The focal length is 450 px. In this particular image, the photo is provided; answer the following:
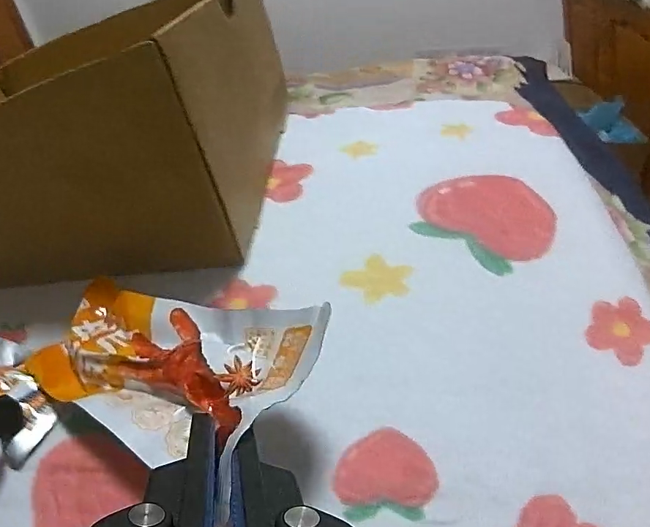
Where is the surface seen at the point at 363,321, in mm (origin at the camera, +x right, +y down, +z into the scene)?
(17, 24, 191)

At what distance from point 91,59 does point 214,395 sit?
0.385 metres

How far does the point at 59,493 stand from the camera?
14.1 centimetres

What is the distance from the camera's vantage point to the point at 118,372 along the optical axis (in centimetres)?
15.1

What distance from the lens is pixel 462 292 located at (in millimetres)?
195

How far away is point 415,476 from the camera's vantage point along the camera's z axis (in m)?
0.137

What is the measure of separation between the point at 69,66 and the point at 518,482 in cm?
47.8

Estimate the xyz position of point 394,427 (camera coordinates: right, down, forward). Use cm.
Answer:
(2.7, 5.7, 15.3)

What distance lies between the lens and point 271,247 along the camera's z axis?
238 mm

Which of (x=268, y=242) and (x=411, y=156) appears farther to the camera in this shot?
(x=411, y=156)

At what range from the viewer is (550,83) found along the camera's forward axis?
1.104 m

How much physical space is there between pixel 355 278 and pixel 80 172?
0.139 metres

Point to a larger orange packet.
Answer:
(171, 371)

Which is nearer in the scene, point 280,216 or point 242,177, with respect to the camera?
point 242,177

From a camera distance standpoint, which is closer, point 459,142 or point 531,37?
point 459,142

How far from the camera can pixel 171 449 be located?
0.412 ft

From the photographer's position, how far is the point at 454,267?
0.678ft

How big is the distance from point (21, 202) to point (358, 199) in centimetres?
18.7
